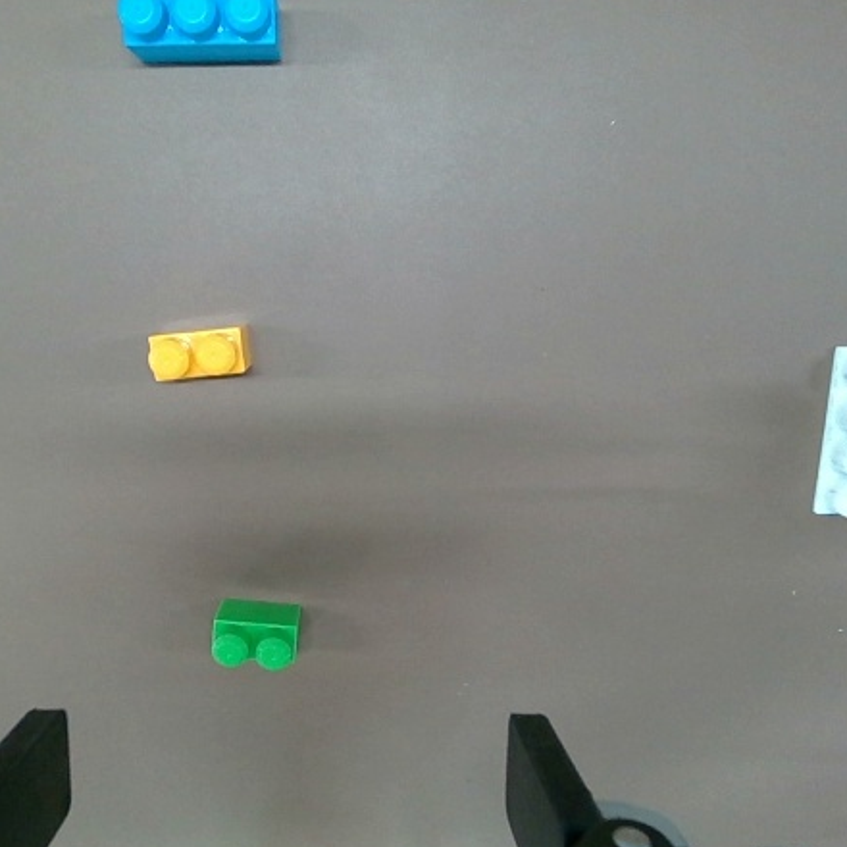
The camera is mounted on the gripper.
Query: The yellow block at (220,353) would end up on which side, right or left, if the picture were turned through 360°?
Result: left
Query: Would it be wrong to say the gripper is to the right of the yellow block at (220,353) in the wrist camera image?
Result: no
